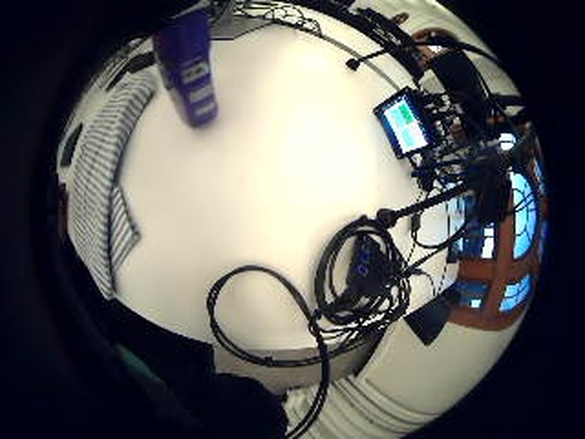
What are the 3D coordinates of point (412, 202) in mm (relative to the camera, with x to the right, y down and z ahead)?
(260, -21, 252)

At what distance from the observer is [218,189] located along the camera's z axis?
15.1 centimetres

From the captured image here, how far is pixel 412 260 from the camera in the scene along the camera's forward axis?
27.2 cm

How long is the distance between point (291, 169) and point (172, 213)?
16.3cm

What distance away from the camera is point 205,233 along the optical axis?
0.144 meters

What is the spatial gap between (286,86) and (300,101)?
42 millimetres

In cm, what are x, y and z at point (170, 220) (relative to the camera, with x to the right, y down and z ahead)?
(-15.4, 1.1, 13.0)

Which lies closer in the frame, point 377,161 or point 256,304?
point 256,304

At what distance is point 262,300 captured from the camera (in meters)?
0.167

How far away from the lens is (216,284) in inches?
5.19

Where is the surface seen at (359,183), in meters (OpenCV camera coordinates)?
(0.100, -0.045, 0.209)

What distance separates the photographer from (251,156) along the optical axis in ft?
0.539

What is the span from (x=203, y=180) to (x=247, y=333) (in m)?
0.227

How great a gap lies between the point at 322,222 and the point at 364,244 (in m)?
0.077

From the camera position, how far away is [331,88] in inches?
8.56

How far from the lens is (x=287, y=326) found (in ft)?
0.563

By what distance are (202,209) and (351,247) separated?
0.220 metres

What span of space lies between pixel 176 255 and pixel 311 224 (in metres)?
0.182

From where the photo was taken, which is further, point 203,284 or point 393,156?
point 393,156

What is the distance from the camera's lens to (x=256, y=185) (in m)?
0.164

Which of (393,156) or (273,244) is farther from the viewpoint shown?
(393,156)
